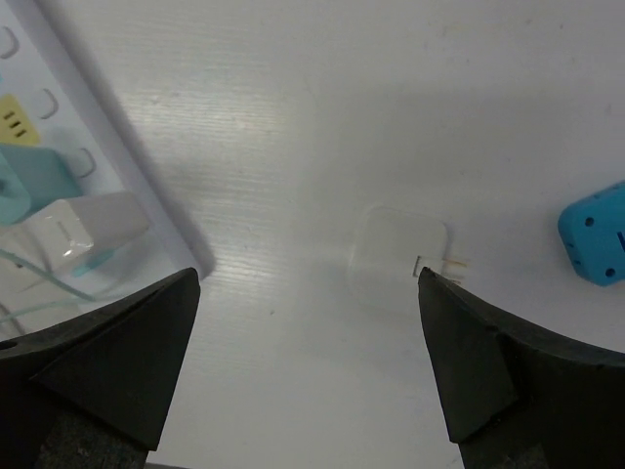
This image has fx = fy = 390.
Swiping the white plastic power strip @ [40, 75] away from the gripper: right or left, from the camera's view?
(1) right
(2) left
2
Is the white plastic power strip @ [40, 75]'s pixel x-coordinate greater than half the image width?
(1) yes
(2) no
2
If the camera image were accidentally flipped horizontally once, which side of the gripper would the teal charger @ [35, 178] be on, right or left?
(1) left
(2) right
2
